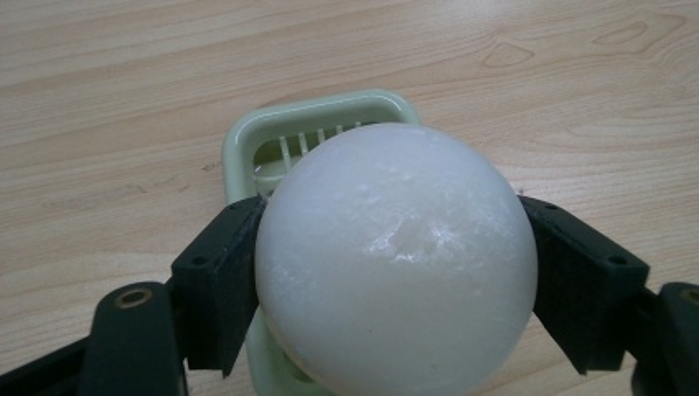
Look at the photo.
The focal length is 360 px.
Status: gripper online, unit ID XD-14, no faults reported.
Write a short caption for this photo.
White ball held between gripper jaws
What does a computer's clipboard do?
It temporarily stores copied or cut content so that it can be pasted elsewhere.
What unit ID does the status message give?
XD-14
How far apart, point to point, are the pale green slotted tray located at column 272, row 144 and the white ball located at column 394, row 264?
Roughly 10.7 cm
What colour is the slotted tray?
The slotted tray is pale green.
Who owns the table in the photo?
I can't tell from the photo who owns the table.
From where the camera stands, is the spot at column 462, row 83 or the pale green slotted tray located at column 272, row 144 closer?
The pale green slotted tray located at column 272, row 144
